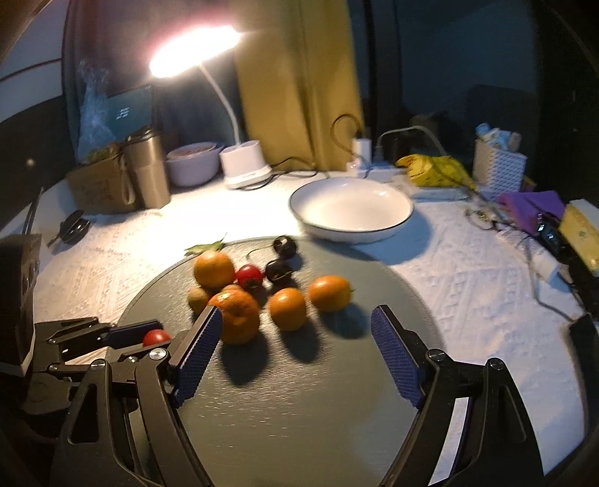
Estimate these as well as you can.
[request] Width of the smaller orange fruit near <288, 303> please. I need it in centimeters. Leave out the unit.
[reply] 3
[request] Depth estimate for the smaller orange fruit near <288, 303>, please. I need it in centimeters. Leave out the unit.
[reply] 17
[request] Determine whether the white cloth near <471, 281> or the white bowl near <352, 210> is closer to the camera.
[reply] white cloth
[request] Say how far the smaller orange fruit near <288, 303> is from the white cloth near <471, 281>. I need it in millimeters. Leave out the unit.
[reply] 205
